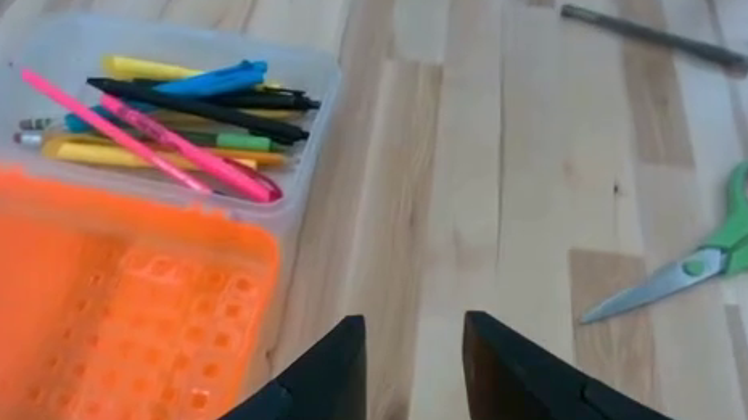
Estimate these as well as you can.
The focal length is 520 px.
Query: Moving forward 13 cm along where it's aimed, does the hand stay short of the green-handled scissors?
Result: yes
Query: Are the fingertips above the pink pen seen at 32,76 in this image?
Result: no
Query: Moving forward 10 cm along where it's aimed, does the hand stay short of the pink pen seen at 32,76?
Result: yes
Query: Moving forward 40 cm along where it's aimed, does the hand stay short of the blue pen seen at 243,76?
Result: no
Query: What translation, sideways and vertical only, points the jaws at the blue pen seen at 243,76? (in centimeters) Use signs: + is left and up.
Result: [+10, +4]
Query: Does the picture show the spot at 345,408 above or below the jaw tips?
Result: below
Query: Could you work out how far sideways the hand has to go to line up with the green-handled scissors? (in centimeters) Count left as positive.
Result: -21
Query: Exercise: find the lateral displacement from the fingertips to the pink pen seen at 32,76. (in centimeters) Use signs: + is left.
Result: +23
